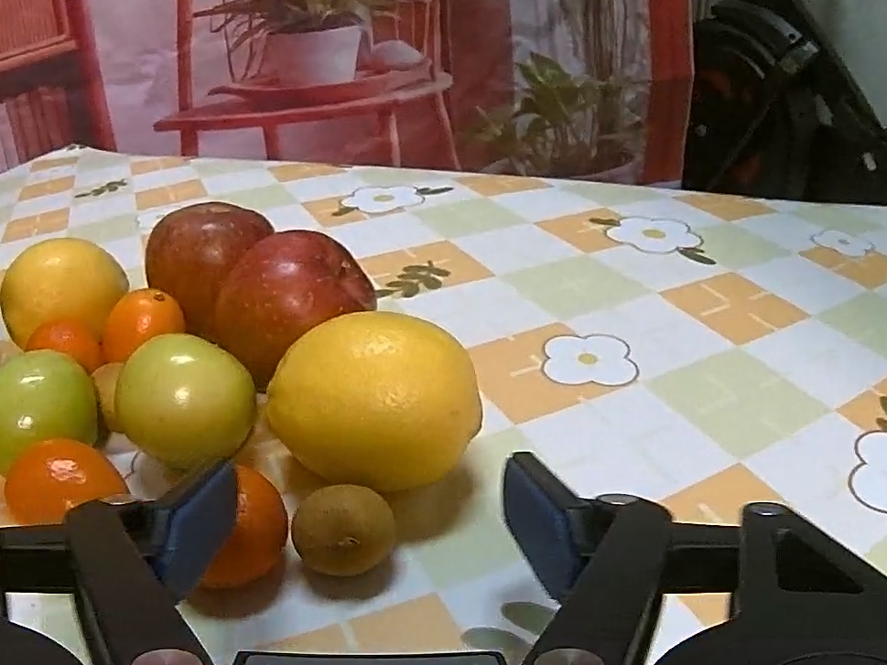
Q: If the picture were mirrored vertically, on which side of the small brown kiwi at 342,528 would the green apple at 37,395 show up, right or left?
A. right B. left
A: B
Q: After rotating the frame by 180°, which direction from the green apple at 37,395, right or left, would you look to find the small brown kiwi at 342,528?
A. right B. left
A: B
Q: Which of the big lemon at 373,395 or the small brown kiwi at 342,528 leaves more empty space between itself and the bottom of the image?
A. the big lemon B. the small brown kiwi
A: A
